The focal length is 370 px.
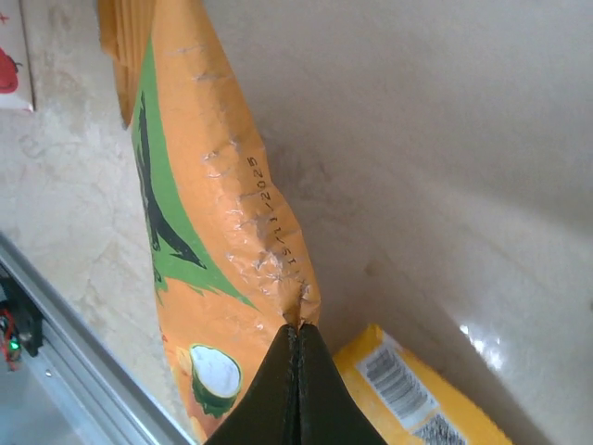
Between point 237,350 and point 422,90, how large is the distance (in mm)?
108

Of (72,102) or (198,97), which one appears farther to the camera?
(72,102)

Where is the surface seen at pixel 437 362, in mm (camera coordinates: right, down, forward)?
(58, 58, 146)

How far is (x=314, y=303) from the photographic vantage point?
0.093 meters

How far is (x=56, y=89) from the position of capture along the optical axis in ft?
0.904

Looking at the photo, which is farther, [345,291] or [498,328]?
[345,291]

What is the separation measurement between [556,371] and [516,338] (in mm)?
15

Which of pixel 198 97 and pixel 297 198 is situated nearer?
pixel 198 97

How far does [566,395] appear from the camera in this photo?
0.123 m

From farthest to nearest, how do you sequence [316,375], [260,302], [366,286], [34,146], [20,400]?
1. [20,400]
2. [34,146]
3. [366,286]
4. [260,302]
5. [316,375]

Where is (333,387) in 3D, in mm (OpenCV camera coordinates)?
(7, 29, 63)

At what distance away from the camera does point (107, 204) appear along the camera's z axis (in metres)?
0.270

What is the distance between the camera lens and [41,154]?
316 mm

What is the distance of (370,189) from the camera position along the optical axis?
0.147 meters

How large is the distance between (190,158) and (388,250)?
0.092 meters

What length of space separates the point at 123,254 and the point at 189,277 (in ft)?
0.600

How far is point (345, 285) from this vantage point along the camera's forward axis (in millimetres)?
164

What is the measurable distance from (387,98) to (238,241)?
84 millimetres

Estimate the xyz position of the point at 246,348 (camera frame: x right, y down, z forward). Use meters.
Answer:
(-0.014, 0.039, 0.110)

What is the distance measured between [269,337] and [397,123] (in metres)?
0.089

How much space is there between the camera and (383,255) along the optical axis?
150mm

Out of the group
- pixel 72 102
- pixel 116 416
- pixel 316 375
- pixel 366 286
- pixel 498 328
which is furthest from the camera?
pixel 116 416

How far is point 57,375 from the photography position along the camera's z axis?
41.7cm
